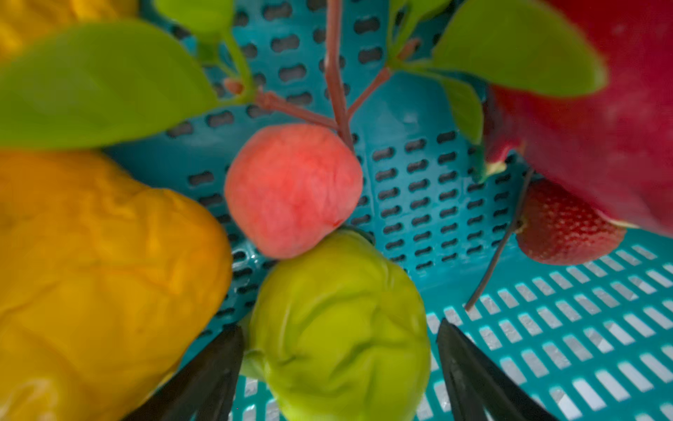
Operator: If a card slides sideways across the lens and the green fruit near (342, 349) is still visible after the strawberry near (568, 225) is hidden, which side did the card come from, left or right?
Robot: right
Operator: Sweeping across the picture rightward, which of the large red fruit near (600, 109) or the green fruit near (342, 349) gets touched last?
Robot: the large red fruit
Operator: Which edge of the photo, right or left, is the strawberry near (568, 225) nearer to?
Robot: right
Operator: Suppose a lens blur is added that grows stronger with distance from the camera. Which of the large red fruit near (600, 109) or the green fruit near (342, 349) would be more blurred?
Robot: the green fruit
